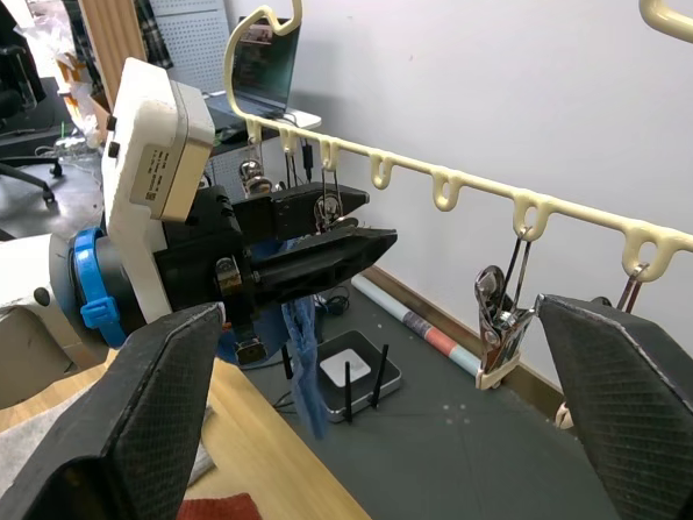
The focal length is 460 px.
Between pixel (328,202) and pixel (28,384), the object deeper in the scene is pixel (328,202).
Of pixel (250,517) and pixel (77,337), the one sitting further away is pixel (250,517).
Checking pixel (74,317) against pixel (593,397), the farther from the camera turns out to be pixel (74,317).
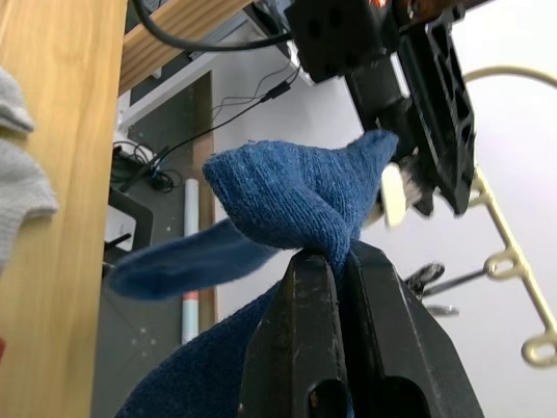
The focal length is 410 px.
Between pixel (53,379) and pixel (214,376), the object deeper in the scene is pixel (53,379).
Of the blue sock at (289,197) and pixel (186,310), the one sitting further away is pixel (186,310).
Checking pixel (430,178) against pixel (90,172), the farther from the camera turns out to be pixel (90,172).
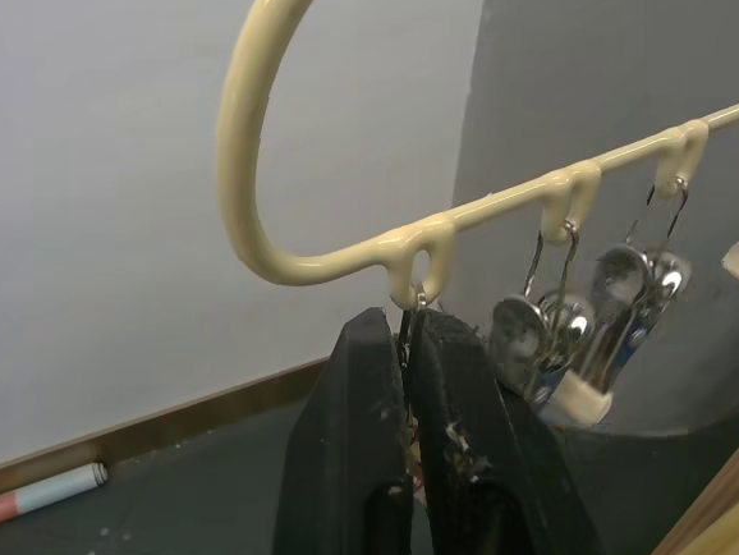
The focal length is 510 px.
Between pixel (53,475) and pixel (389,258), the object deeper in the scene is pixel (53,475).
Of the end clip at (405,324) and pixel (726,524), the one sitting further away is pixel (726,524).
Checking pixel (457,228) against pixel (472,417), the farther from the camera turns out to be pixel (457,228).
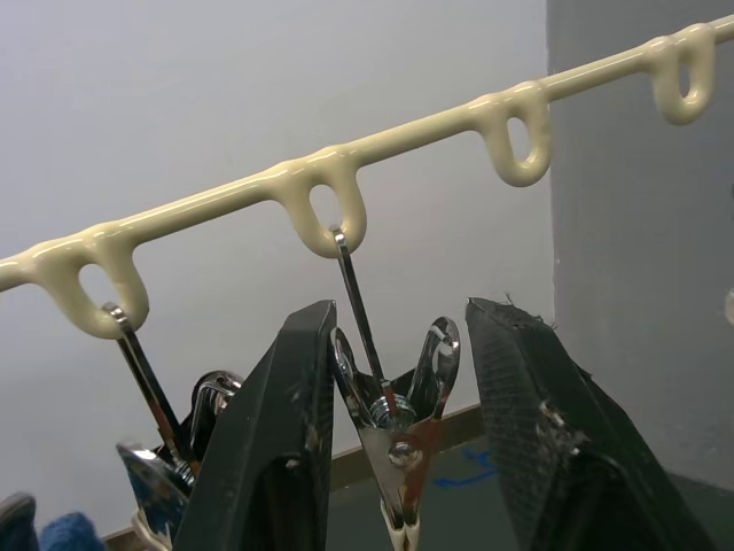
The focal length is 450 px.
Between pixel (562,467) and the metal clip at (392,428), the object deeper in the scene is the metal clip at (392,428).
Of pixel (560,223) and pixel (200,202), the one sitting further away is pixel (560,223).
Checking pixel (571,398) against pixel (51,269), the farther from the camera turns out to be pixel (51,269).
